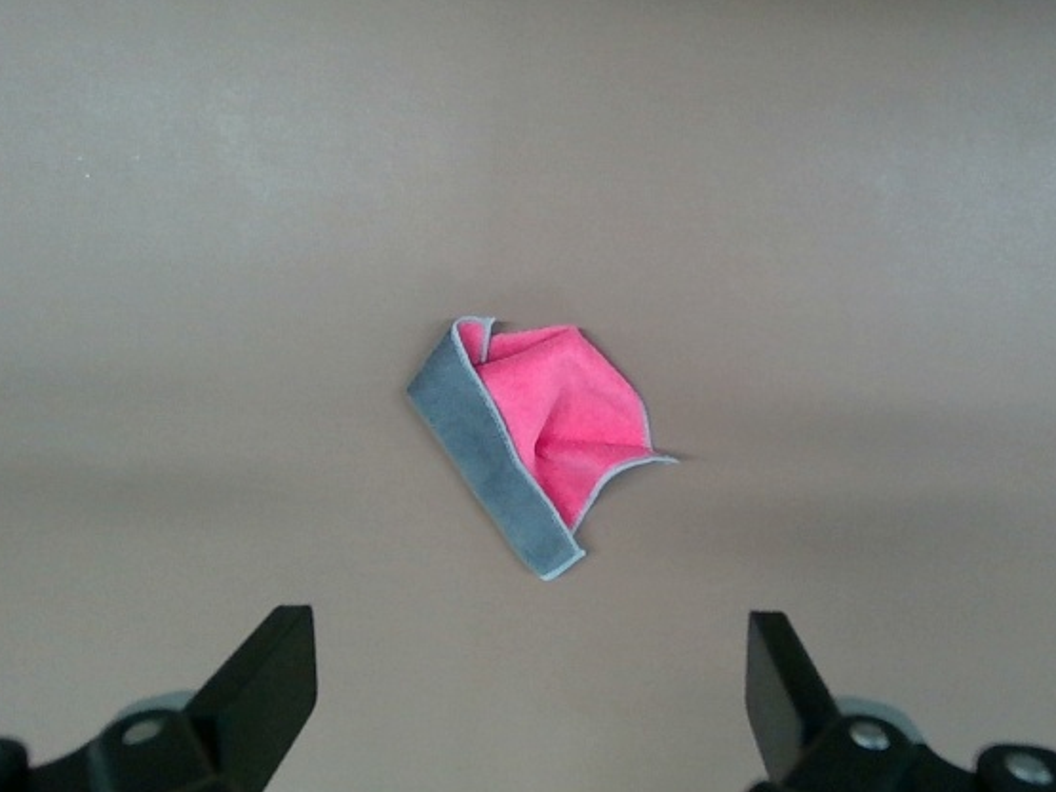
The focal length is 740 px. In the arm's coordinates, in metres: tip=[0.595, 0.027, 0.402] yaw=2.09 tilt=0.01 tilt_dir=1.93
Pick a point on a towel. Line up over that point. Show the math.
Towel: at (533, 415)
Where the gripper would land: (563, 375)
Offset right in the picture ~ -0.023 m
Offset up in the picture ~ -0.028 m
Picture right, in the arm's axes = (cos(yaw), sin(yaw)) = (cos(2.09), sin(2.09)) = (-0.496, 0.868)
Picture up, in the arm's axes = (-sin(yaw), cos(yaw)) = (-0.868, -0.496)
Move = offset right * picture right + offset up * picture up = -0.023 * (-0.496, 0.868) + (-0.028) * (-0.868, -0.496) = (0.036, -0.006) m
New position = tip + move = (0.595, 0.027) + (0.036, -0.006) = (0.631, 0.021) m
Length of the move = sqrt(0.036**2 + (-0.006)**2) = 0.036 m
Lined up before moving (within 0.02 m)? 0.036 >= 0.02, so no
